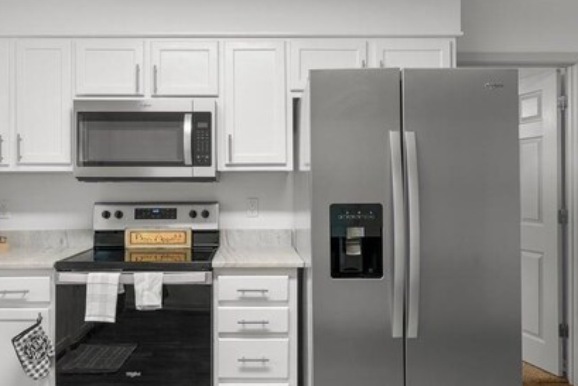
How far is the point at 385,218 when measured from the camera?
226cm

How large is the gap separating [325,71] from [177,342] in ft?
4.63

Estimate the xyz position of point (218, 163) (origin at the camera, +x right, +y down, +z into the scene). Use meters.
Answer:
(-0.39, -0.17, 2.94)

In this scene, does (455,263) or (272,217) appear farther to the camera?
(272,217)

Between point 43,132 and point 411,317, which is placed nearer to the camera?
point 411,317

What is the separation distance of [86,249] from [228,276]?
99cm

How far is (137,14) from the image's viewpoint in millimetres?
2887

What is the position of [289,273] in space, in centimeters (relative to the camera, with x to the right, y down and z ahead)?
(0, 38, 256)

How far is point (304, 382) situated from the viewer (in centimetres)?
262

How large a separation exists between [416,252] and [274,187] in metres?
1.24

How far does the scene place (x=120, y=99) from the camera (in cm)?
286

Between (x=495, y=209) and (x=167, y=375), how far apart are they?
1.65 meters

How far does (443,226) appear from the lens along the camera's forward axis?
2.28 m

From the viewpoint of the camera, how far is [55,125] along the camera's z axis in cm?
287

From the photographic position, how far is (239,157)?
9.67 ft

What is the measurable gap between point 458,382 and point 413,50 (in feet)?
5.65

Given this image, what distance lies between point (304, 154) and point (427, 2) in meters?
1.18

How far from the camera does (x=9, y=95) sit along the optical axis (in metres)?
2.84

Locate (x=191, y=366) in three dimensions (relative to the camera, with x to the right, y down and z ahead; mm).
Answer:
(-462, 818, 2505)

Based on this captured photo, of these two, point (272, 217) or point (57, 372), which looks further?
point (272, 217)

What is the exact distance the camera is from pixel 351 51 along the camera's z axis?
2.97m
